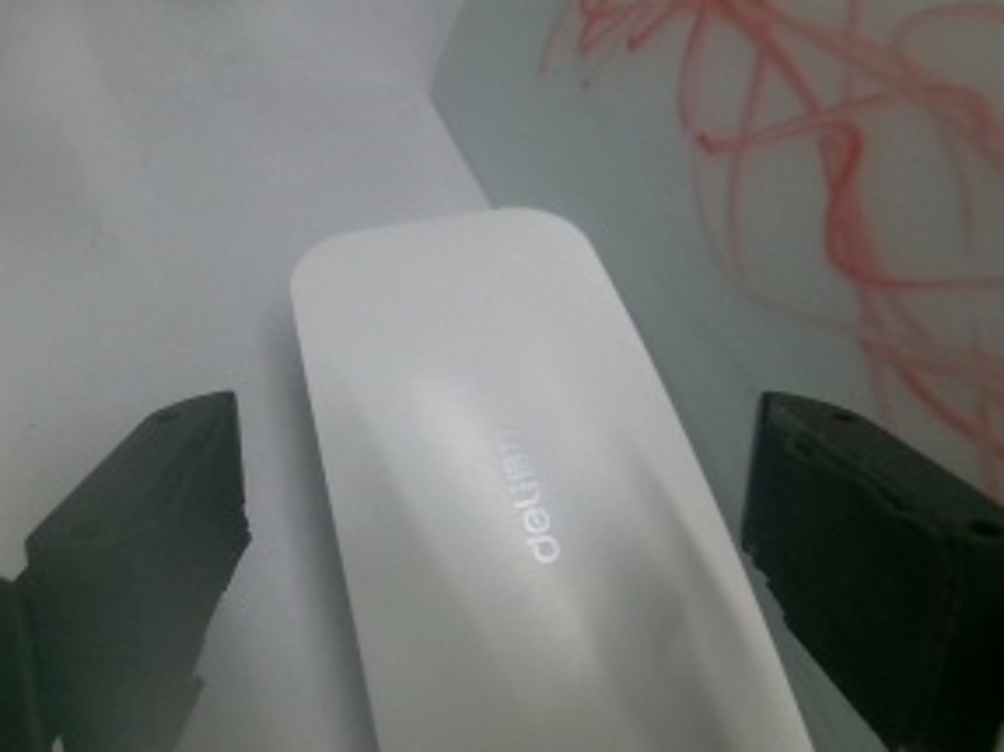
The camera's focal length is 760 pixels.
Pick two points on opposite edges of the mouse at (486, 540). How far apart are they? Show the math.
Real span ≈ 6.0 cm
Endpoints: (346, 569), (713, 495)
Apparent span = sqrt((713 - 346)^2 + (569 - 495)^2) = 374 px
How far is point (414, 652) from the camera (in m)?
0.11
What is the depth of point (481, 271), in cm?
14.7
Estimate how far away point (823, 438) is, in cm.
7.6
